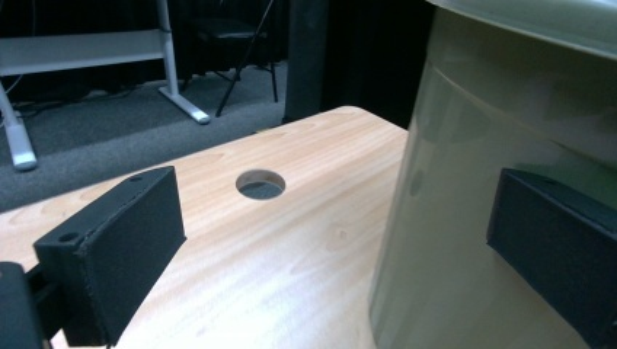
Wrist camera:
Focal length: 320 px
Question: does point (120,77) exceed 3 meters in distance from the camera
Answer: no

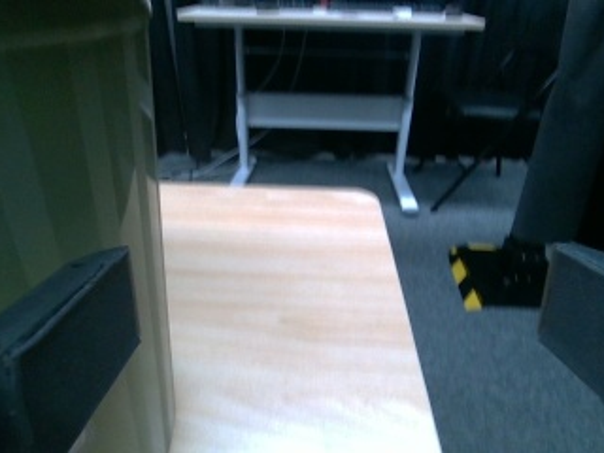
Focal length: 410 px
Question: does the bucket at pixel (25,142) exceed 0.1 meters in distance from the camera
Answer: no

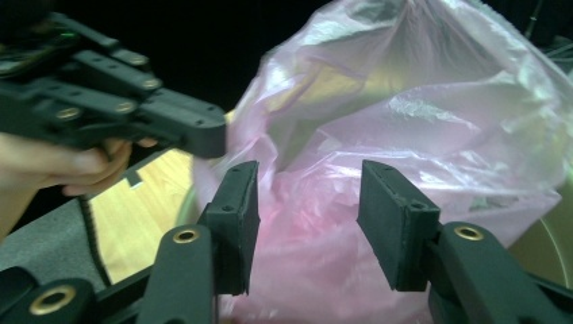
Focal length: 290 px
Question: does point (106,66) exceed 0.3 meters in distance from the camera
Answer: no

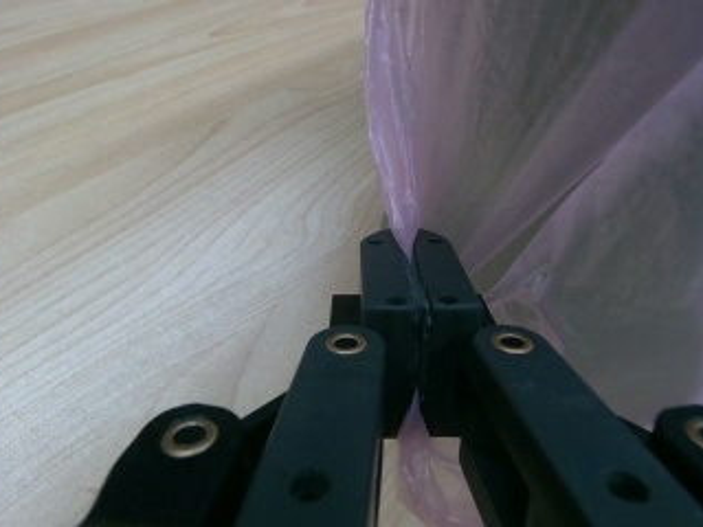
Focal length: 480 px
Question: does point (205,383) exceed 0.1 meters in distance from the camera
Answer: yes

